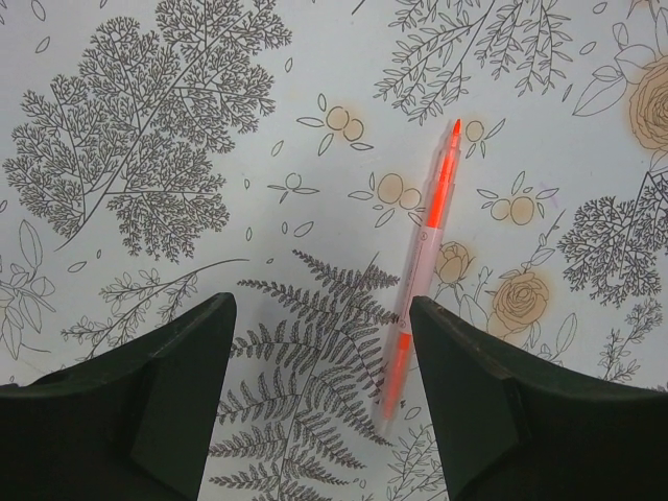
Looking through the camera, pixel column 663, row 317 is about 19.9 cm away.
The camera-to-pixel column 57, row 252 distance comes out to 17.3 cm.
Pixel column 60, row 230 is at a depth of 17.1 cm.
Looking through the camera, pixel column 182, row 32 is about 15.8 cm away.
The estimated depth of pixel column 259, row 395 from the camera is 19.3 cm.
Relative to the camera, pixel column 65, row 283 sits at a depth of 17.6 cm.
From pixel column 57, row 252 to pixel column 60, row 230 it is 1.0 cm.
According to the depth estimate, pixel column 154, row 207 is 17.2 cm from the camera.
